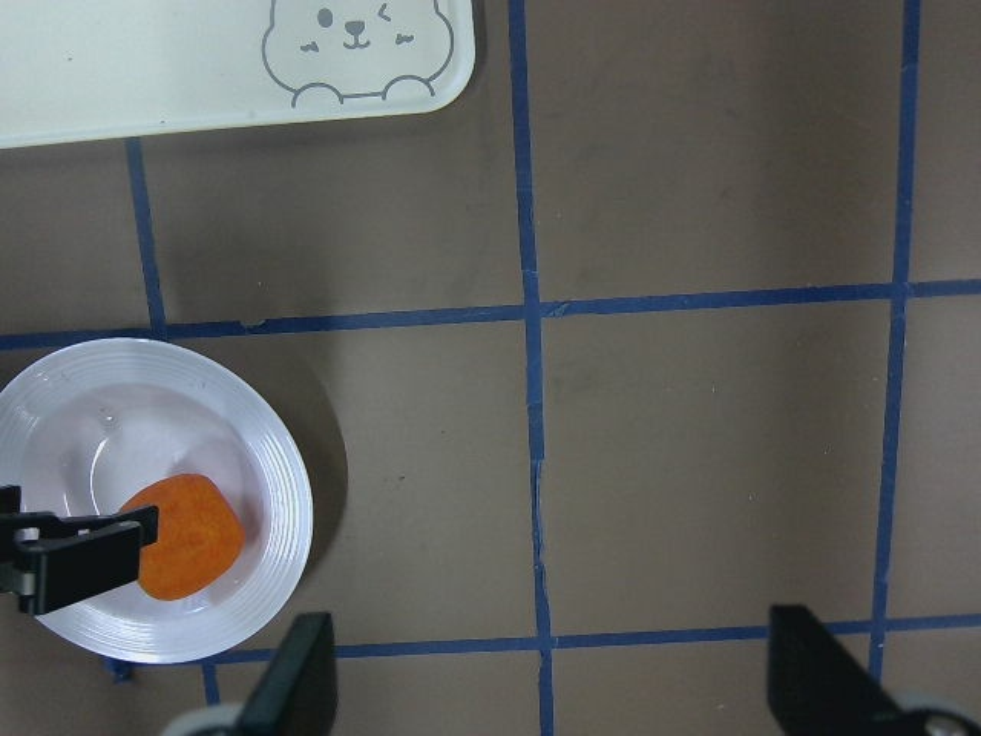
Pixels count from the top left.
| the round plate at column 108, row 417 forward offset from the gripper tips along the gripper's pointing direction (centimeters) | 30.5 |
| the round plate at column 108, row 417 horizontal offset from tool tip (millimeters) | left by 266 |
